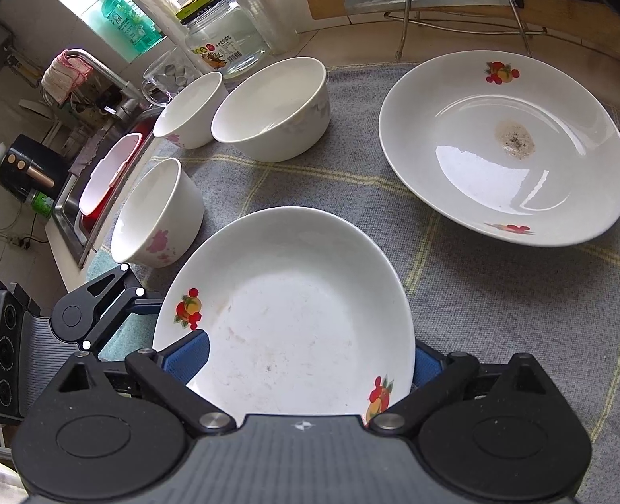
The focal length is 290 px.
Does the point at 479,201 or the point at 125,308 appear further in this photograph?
the point at 125,308

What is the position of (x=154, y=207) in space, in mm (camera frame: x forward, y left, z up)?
(278, 162, 48)

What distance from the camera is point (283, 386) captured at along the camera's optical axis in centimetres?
16.6

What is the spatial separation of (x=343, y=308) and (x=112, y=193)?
0.462m

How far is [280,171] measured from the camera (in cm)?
25.1

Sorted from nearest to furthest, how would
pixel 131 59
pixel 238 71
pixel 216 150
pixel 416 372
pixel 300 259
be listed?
pixel 416 372, pixel 300 259, pixel 216 150, pixel 238 71, pixel 131 59

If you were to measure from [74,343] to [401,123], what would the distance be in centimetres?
28.6

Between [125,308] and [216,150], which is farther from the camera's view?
[216,150]

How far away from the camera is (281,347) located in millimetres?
178

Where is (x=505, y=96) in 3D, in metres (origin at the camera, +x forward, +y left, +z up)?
(0.175, -0.157, 0.127)

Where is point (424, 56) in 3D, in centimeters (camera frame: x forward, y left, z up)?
(24.1, -11.9, 20.4)

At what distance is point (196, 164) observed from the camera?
0.319 meters

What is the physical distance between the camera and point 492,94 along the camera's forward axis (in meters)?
0.181

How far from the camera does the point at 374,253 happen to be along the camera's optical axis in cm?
14.6

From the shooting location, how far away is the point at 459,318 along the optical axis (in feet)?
0.472

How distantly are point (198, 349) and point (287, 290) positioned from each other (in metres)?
0.079

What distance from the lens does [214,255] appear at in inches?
8.14

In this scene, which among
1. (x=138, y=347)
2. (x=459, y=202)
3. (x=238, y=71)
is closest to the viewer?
(x=459, y=202)

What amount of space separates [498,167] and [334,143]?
0.433 ft

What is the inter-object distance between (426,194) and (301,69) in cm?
17.0

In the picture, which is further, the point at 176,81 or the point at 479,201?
the point at 176,81

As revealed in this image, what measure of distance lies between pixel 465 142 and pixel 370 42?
0.708 ft

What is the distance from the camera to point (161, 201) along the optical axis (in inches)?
10.91
